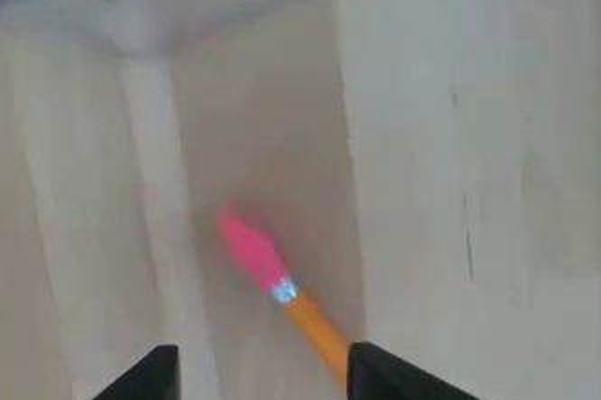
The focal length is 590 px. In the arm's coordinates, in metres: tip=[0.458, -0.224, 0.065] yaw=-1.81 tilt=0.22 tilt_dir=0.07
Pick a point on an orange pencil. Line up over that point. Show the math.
Orange pencil: pixel (246, 240)
Spot straight below the gripper: (265, 297)
Error right in the image ~ -0.005 m
Error up in the image ~ 0.018 m
Image right, in the arm's axes = (cos(yaw), sin(yaw)) = (cos(-1.81), sin(-1.81)) = (-0.237, -0.972)
Image up, in the arm's axes = (-sin(yaw), cos(yaw)) = (0.972, -0.237)
Move = error right * image right + error up * image up = -0.005 * (-0.237, -0.972) + 0.018 * (0.972, -0.237) = (0.019, 0.001) m
New position = tip + move = (0.458, -0.224) + (0.019, 0.001) = (0.477, -0.223) m
Length of the move = sqrt(0.019**2 + 0.001**2) = 0.019 m
Lined up already (within 0.02 m)? 0.019 < 0.02, so yes
